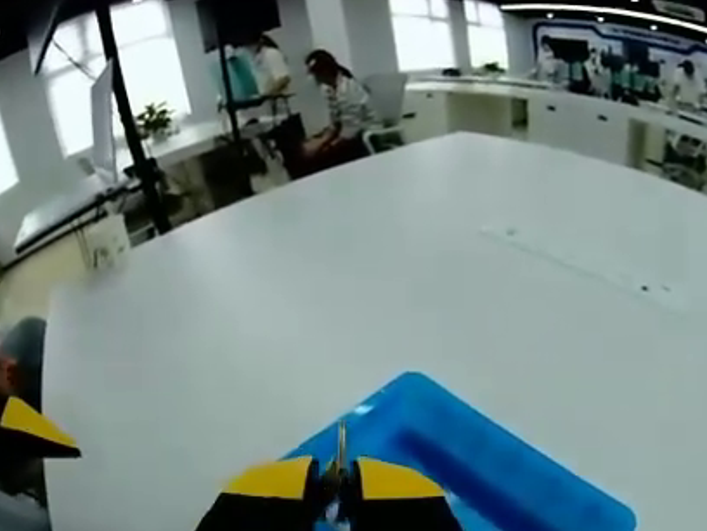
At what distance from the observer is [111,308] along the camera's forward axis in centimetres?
41.7

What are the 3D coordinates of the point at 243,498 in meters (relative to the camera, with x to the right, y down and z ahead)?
(-0.025, 0.054, 0.070)

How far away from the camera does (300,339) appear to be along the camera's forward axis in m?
0.333

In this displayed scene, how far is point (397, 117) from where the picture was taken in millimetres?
2020

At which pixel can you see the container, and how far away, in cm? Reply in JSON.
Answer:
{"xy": [499, 488], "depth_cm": 17.6}

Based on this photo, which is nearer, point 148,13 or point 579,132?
point 579,132

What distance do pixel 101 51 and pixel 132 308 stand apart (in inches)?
157.30

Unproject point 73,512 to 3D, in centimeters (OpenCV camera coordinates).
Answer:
(-21.1, 18.8, 16.8)

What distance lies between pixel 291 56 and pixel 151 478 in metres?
4.551

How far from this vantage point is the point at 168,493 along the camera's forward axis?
0.644 ft

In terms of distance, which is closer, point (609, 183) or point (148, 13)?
point (609, 183)

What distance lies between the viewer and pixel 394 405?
0.209m

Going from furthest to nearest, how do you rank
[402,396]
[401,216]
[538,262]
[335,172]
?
1. [335,172]
2. [401,216]
3. [538,262]
4. [402,396]

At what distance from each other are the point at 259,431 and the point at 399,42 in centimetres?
517.1

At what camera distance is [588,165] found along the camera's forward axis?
0.711 meters

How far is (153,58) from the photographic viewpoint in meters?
3.077

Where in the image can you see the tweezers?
[338, 460]

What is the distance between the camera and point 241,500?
0.069m

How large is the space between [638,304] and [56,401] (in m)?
0.629
